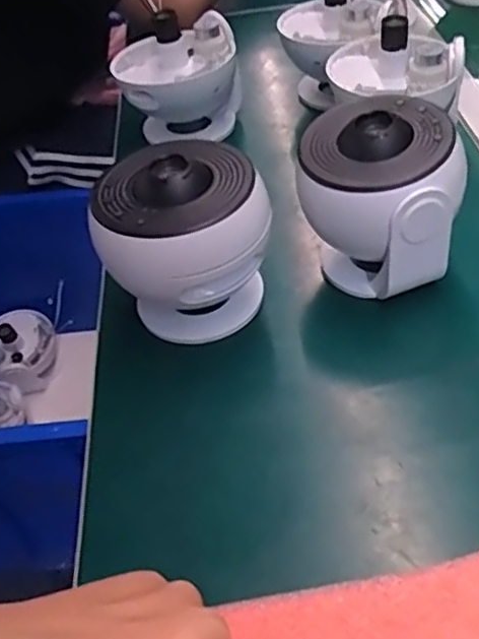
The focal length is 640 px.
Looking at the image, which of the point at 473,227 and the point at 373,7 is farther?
the point at 373,7

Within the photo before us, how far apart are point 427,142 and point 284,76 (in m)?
0.477

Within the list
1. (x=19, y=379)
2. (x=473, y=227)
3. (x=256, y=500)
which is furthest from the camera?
(x=19, y=379)

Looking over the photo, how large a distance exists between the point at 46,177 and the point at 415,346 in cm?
76.5

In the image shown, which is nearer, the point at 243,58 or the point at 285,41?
the point at 285,41

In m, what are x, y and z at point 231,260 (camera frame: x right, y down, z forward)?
(-0.004, -0.037, 0.402)

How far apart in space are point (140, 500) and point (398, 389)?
0.560 ft

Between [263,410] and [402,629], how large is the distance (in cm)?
15.5

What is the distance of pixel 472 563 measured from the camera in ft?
1.018

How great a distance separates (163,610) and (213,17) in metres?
0.541

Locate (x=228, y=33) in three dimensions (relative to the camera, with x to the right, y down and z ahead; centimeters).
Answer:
(-0.9, -27.1, 60.5)

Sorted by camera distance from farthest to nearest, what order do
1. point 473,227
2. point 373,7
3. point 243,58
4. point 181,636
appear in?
point 243,58
point 373,7
point 473,227
point 181,636

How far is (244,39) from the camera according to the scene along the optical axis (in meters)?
0.805

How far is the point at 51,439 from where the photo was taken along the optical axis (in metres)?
0.634

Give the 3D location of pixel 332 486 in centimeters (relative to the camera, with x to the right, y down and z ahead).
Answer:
(5.4, 9.7, 36.7)

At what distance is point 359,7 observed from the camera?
59.4 centimetres

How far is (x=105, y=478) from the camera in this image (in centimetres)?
39.1

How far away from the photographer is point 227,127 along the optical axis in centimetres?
66.9

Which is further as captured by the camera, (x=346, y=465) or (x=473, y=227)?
(x=473, y=227)

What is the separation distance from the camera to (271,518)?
0.361 m

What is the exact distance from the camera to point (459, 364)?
0.412 m

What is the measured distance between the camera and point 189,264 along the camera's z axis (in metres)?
0.390

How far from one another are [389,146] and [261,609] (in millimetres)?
283
